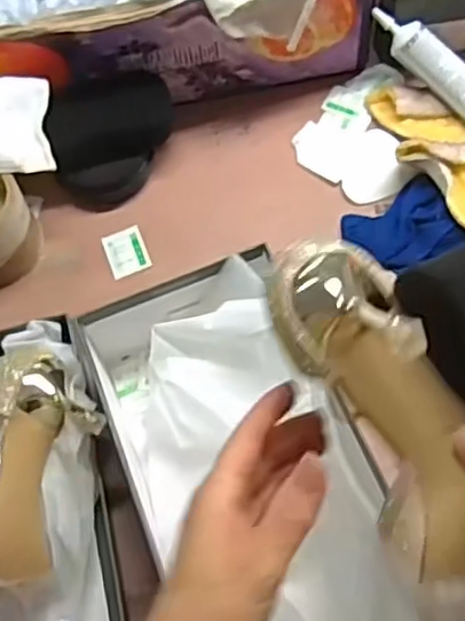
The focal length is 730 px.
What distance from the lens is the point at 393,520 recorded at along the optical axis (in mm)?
358

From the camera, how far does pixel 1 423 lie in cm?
53.6

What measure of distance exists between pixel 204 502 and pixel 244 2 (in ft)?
1.355

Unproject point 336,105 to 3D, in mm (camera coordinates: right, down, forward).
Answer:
(103, -203, 714)

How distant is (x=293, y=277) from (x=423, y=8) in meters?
0.425

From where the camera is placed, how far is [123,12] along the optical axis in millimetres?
603

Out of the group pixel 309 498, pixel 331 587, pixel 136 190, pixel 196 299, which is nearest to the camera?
pixel 309 498

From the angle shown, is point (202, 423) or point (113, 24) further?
point (113, 24)

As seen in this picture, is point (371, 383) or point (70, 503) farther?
point (70, 503)

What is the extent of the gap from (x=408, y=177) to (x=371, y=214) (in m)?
0.051

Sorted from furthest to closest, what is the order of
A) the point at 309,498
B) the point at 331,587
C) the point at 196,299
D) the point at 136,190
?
the point at 136,190 → the point at 196,299 → the point at 331,587 → the point at 309,498

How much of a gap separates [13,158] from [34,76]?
0.085m

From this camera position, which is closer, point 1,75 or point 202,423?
point 202,423

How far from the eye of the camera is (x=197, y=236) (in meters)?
0.670

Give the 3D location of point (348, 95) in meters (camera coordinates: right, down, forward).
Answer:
(0.115, -0.213, 0.713)

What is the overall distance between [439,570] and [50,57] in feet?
1.709

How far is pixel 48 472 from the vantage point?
0.549 m

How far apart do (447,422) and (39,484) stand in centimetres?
31.5

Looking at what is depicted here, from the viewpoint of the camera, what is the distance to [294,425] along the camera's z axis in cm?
41.5

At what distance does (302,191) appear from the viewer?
681 millimetres

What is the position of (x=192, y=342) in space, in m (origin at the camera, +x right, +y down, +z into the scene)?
(-0.030, 0.024, 0.560)

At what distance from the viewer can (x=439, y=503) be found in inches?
13.55

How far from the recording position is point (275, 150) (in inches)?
27.66
